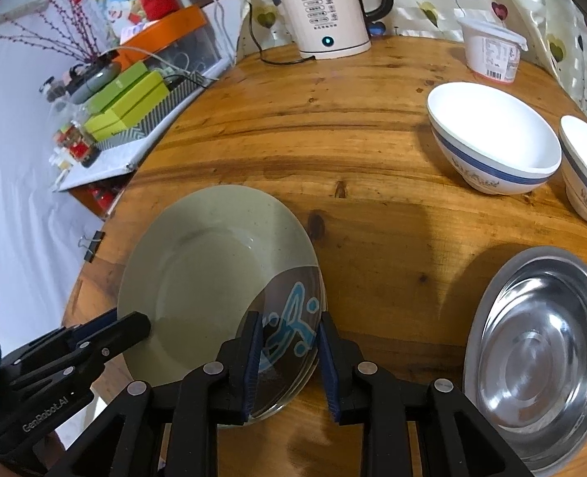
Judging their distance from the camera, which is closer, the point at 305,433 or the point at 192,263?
the point at 305,433

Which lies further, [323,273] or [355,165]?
[355,165]

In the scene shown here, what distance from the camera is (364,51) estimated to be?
367 millimetres

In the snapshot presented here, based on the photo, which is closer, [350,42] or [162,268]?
[162,268]

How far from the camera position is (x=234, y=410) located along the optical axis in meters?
0.060

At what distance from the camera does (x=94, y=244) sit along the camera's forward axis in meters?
0.290

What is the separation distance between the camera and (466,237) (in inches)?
5.90

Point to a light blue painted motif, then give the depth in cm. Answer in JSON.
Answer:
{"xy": [291, 323], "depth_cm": 11.5}

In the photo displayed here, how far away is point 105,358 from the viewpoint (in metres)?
0.106

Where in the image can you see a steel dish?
(543,353)

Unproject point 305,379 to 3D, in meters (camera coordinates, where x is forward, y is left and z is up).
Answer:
(0.106, -0.006, -0.066)

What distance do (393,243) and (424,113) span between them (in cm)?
17.4

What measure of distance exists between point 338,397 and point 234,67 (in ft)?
2.193

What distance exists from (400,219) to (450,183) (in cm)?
6.0

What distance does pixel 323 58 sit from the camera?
37.9cm

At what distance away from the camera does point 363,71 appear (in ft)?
1.034

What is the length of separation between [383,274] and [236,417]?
126mm

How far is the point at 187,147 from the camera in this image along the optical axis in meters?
0.330

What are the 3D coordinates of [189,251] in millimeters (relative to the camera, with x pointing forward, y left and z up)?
(171, 74, -9)
